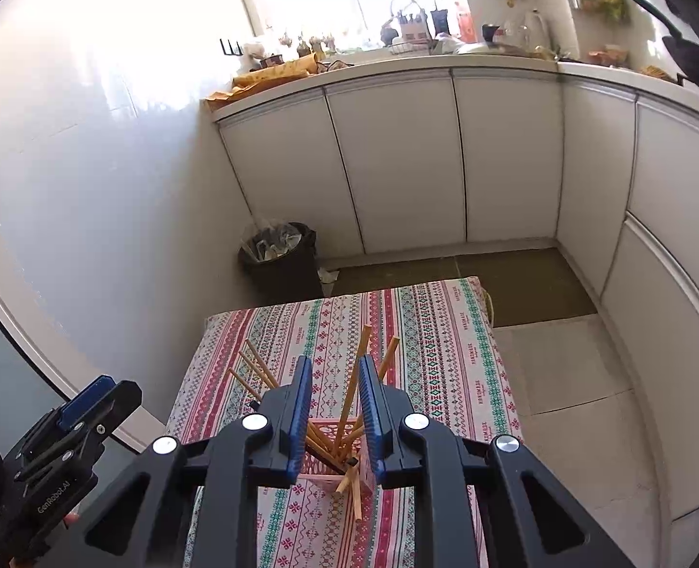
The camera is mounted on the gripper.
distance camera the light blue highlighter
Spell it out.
Not in view

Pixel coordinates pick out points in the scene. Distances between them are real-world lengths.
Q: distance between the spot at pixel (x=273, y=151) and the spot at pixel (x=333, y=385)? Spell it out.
Eighty-one centimetres

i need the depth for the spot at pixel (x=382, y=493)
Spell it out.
Thirty-two centimetres

